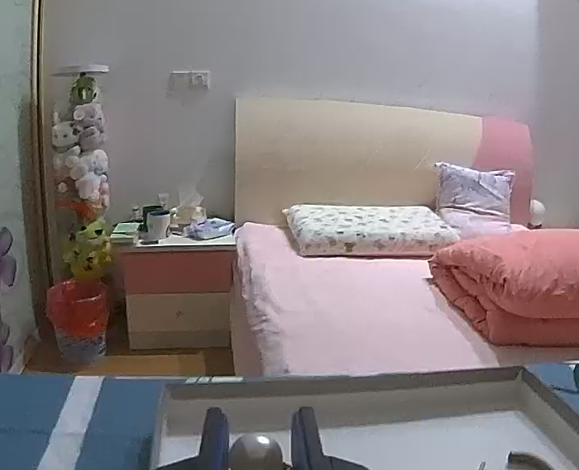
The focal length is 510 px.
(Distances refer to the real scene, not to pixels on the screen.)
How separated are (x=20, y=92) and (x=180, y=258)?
3.227 ft

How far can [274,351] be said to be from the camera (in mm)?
1205

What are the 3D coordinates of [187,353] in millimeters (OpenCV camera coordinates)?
(-416, 482, 2006)

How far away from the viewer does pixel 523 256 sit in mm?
1296

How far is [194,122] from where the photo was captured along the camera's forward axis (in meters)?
2.201

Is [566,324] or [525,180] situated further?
[525,180]

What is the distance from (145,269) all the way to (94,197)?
1.240 feet

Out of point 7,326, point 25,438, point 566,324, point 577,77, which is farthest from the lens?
point 577,77

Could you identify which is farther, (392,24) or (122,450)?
(392,24)

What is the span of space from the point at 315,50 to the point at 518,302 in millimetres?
1506

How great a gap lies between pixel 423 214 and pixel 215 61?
1.135 m

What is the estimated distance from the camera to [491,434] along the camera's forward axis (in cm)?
37.7

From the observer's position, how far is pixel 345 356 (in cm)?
116.6

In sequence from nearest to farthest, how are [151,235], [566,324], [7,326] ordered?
[566,324]
[7,326]
[151,235]

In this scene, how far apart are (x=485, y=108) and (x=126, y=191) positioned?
1789 mm

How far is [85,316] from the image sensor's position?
183.3 cm

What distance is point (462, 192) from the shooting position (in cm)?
226.2

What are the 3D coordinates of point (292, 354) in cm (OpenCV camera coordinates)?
(0.8, 27.9, 116.7)

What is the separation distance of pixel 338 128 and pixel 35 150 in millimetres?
1344

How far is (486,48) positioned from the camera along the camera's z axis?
2332 mm

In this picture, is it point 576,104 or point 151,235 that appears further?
point 576,104

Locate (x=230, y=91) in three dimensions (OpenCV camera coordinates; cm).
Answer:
(-25.5, -64.5, 219.9)

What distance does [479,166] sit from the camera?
235.6 centimetres
